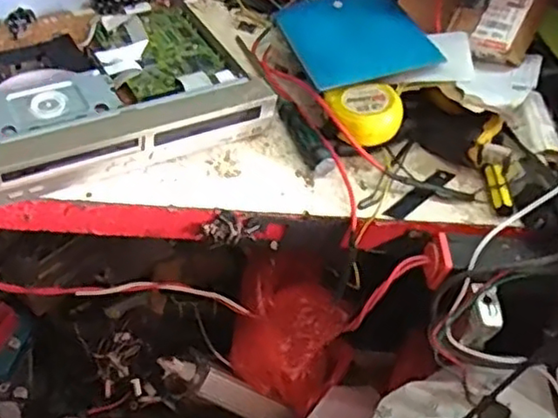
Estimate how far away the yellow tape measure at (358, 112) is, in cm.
63.2
